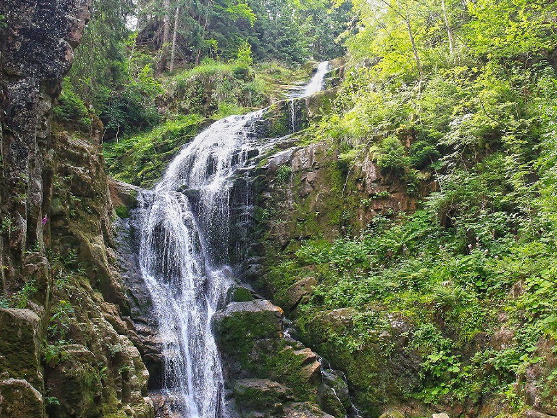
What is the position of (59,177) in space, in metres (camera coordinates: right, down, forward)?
(-5.37, -0.77, 11.29)

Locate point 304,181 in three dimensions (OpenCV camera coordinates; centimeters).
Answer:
(101, -102, 1636)

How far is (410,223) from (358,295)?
2966mm

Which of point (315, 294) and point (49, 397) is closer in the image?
point (49, 397)

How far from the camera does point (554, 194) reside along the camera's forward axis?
7.58 meters

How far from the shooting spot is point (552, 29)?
1406 centimetres

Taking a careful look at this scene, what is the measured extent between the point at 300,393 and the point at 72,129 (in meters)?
9.90

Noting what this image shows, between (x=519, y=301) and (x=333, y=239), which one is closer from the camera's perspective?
(x=519, y=301)

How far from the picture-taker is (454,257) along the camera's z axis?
11613mm

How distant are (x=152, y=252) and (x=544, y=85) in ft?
42.7

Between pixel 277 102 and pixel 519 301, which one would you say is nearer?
pixel 519 301

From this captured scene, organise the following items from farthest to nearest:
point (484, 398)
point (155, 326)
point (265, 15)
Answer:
point (265, 15) > point (155, 326) > point (484, 398)

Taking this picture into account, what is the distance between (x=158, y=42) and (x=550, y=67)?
92.3 ft

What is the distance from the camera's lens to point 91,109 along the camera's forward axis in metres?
14.4

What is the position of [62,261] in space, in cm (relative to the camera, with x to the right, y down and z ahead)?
(-501, 124, 1062)

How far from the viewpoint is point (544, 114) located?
9276mm

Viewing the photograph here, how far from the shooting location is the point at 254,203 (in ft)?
55.5

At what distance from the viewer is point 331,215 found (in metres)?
15.4

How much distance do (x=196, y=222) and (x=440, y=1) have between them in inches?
503

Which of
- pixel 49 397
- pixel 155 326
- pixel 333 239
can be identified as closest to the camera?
pixel 49 397

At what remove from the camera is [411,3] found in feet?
56.0

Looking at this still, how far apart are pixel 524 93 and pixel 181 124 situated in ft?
56.3

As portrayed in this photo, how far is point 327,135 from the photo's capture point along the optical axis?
56.2ft
